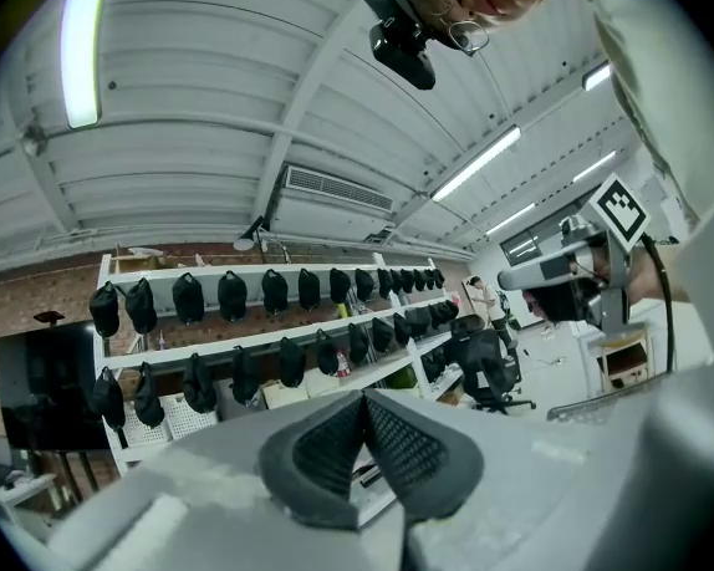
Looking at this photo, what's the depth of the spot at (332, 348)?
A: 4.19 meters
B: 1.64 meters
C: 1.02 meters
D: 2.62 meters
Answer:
C: 1.02 meters
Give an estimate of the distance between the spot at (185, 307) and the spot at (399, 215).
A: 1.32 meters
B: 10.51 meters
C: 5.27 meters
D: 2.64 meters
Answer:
D: 2.64 meters
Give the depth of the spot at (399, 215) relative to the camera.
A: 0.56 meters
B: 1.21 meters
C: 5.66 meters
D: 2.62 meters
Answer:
D: 2.62 meters
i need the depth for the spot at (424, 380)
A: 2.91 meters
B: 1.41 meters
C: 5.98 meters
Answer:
B: 1.41 meters
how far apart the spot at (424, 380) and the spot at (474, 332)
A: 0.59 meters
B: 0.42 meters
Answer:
A: 0.59 meters
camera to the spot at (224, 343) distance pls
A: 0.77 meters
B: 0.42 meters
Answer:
A: 0.77 meters
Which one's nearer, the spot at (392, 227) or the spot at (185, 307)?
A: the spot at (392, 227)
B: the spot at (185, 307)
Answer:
B: the spot at (185, 307)
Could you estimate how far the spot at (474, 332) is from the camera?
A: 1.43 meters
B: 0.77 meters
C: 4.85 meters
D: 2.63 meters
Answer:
A: 1.43 meters
